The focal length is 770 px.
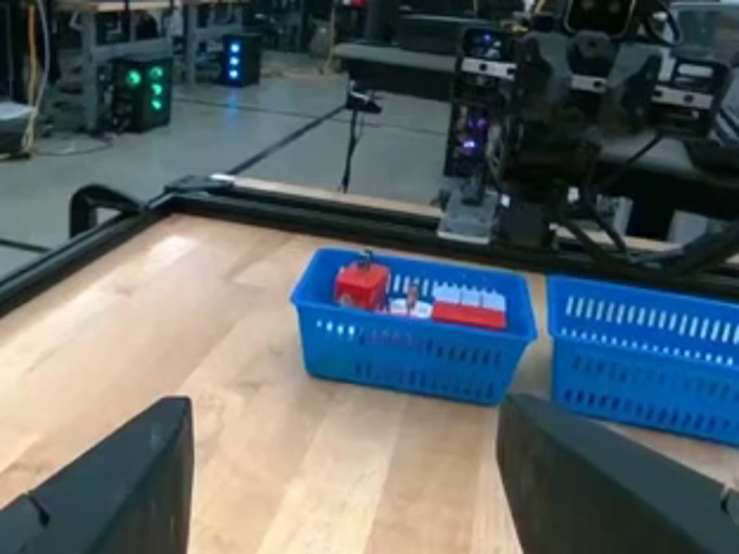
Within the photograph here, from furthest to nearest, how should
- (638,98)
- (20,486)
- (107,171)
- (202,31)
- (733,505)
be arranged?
(202,31) > (107,171) > (638,98) > (20,486) > (733,505)

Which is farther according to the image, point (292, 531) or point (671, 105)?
point (671, 105)

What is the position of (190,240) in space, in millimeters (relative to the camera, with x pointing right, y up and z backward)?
(-174, 35, -729)

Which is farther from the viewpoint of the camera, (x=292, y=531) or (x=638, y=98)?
(x=638, y=98)

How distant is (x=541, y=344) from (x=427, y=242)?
0.203m

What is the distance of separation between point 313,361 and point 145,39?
506.6 centimetres

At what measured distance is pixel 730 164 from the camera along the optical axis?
954 mm

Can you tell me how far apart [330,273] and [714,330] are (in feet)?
0.874

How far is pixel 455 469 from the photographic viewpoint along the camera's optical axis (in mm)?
429

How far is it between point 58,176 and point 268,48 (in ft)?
7.581

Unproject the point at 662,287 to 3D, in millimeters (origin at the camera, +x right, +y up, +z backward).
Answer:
(263, -10, -737)

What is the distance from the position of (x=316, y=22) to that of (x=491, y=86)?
5201 mm

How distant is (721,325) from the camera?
55.5 centimetres

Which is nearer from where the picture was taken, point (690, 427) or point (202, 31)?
point (690, 427)

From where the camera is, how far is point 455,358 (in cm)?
48.5

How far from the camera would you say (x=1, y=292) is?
53.4 centimetres

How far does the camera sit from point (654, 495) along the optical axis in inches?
3.00

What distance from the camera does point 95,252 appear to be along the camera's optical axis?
25.77 inches

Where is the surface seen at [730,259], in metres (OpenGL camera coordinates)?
(0.352, 0.017, -0.805)

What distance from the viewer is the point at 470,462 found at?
1.439 feet

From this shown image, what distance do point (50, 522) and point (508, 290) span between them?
0.515m

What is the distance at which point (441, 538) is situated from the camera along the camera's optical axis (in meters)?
0.374

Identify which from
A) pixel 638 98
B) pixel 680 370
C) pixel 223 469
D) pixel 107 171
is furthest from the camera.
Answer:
pixel 107 171
